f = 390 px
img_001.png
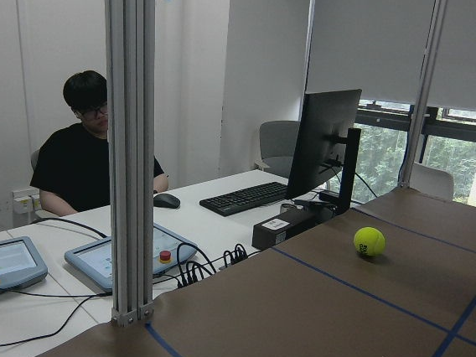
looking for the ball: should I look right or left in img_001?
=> right
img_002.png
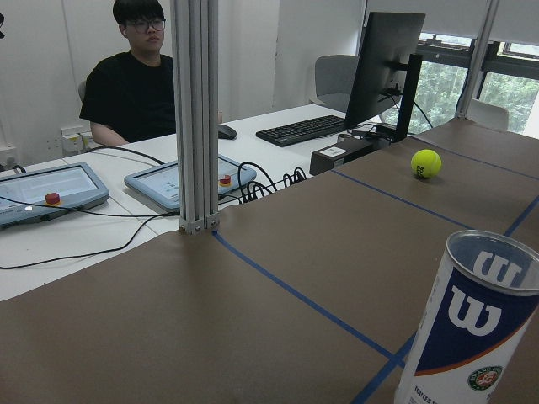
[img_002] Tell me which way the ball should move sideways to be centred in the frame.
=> left
